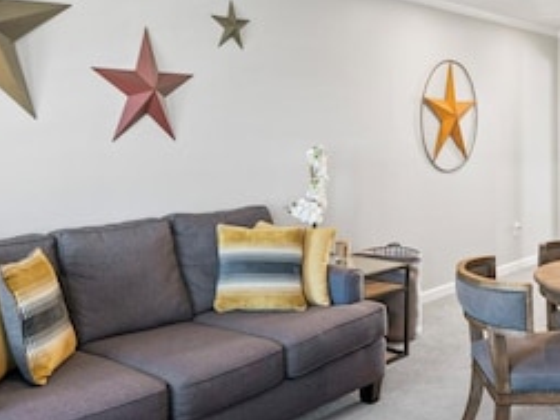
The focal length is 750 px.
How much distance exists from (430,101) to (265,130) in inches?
73.4

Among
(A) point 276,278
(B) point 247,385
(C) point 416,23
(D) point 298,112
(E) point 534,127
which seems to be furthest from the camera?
(E) point 534,127

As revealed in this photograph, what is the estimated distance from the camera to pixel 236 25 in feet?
14.6

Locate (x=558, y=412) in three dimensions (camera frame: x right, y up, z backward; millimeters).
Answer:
(1416, -1012, -3830)

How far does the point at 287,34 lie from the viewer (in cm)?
481

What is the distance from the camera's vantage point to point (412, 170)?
5919mm

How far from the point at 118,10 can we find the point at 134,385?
1.97 meters

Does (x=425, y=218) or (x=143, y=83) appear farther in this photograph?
(x=425, y=218)

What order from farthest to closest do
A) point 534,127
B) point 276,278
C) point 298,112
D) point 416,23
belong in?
point 534,127 → point 416,23 → point 298,112 → point 276,278

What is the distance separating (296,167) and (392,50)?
1.36 m

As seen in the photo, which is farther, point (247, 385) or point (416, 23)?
point (416, 23)

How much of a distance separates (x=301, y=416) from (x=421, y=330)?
1917 millimetres

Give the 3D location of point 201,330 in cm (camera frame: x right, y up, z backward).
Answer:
(-35, -53, -359)

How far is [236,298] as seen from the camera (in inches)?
152

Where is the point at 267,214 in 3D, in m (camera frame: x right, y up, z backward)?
(-0.06, -0.01, -4.53)

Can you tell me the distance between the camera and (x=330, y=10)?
508 centimetres

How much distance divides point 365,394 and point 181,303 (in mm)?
1075

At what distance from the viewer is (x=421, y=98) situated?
234 inches

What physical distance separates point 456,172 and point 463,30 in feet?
4.12

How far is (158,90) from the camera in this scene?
414cm

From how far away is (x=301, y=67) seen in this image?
4925 mm

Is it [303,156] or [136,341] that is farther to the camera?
[303,156]

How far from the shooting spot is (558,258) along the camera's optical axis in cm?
385
